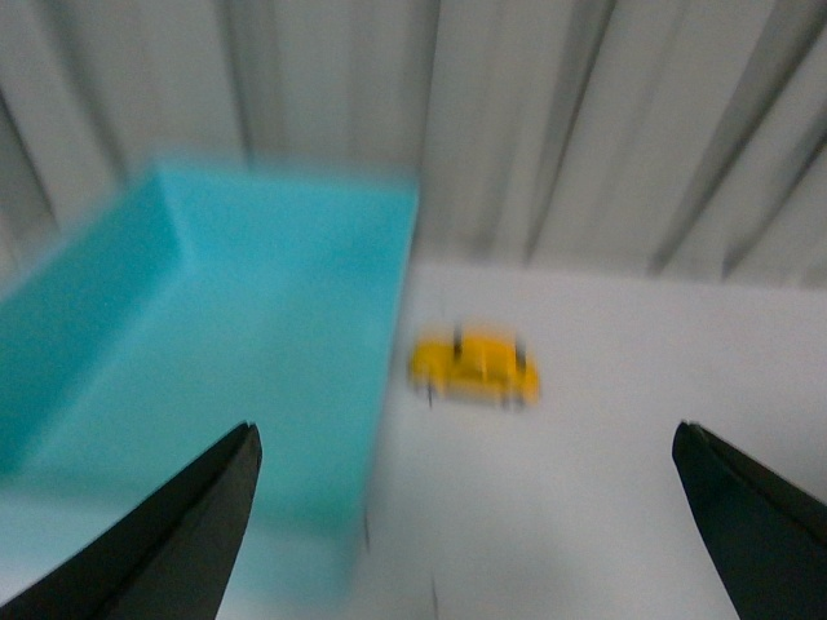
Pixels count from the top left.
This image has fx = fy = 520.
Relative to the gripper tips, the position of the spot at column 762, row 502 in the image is lower.
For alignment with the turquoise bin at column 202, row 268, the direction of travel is left.
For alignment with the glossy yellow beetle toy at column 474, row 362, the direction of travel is right.
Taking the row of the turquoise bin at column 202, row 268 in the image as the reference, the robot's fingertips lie below it.
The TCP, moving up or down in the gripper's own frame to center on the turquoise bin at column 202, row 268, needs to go 12.5 centimeters down.
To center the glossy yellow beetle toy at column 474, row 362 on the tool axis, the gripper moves 3.9 centimeters to the right and 15.8 centimeters down.
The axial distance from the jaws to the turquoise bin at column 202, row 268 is 35.0 centimeters.
